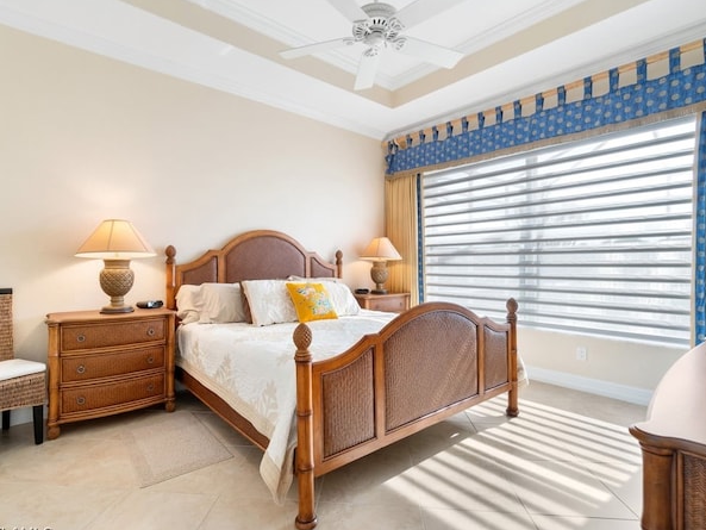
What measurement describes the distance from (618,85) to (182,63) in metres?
3.62

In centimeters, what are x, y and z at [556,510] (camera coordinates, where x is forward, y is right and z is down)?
(176, 94, 113)

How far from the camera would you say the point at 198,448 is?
2.30 metres

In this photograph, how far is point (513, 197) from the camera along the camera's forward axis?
3876mm

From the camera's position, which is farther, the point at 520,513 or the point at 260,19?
the point at 260,19

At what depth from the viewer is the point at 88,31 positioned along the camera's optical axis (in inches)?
107

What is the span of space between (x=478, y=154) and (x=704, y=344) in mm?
2739

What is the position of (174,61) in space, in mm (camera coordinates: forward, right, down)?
(3146, -1514, -1723)

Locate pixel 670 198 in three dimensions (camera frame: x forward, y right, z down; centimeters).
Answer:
(297, 244, -51)

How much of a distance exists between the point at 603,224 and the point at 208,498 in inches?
139

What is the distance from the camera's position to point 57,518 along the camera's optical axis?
5.41ft

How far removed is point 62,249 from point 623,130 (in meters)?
4.47

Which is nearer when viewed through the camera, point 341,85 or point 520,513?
point 520,513

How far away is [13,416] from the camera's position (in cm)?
257

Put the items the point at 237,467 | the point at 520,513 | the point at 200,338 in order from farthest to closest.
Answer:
1. the point at 200,338
2. the point at 237,467
3. the point at 520,513

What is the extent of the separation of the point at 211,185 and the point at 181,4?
1384mm

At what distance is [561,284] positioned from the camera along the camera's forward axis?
11.7ft

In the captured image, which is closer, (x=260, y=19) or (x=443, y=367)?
(x=443, y=367)

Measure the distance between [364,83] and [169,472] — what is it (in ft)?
9.37

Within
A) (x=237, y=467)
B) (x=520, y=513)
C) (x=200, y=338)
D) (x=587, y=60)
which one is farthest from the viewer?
(x=587, y=60)

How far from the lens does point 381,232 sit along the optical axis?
5.02 metres

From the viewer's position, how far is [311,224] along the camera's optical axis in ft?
13.8

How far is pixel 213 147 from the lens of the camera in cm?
347
